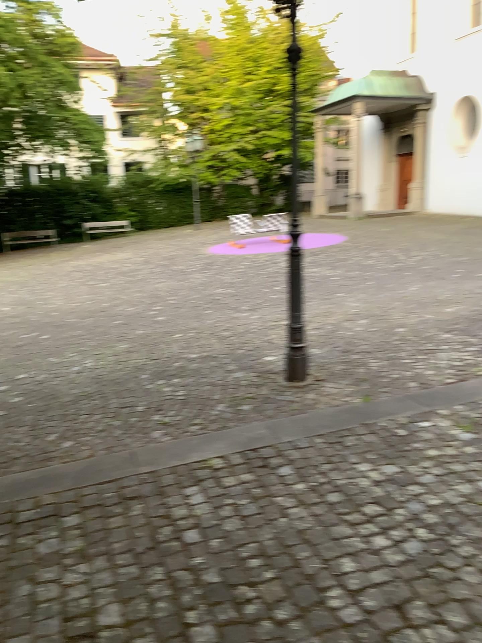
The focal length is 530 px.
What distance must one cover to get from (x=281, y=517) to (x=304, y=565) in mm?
344

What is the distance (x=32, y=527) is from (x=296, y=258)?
2.75 metres

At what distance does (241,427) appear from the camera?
3648 millimetres

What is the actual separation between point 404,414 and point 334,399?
62cm

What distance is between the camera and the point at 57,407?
175 inches

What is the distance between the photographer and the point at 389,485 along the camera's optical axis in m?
2.70

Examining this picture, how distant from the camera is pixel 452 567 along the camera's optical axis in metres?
2.10

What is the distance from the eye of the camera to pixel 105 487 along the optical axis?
9.44 ft

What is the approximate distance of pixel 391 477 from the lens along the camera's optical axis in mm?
2768

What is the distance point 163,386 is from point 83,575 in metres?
2.54

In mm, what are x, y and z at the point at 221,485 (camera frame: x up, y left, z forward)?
(-870, 111, 2820)

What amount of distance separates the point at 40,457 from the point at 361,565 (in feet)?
7.74

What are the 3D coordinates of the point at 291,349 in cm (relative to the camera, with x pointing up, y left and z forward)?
(-25, -42, 453)

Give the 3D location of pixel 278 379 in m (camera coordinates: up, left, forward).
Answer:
(-0.52, -0.32, 4.62)

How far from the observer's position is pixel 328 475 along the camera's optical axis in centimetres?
285

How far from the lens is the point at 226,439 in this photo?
11.2 ft

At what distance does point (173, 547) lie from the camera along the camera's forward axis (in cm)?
235

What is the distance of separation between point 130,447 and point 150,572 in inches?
57.8
